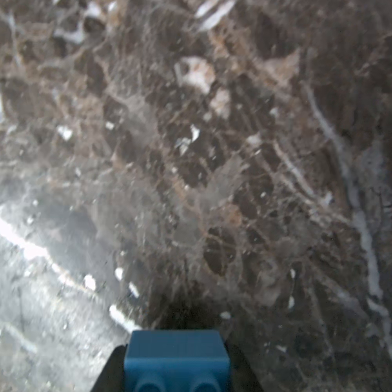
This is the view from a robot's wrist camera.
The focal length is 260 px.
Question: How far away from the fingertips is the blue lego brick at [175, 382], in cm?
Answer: 1.8 cm

